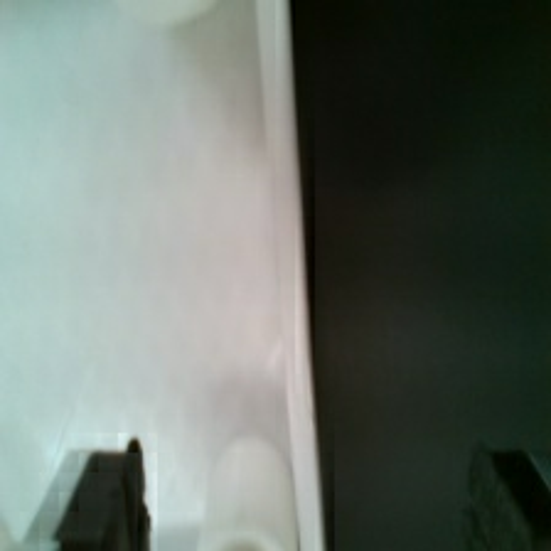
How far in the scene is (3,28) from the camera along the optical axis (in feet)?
0.359
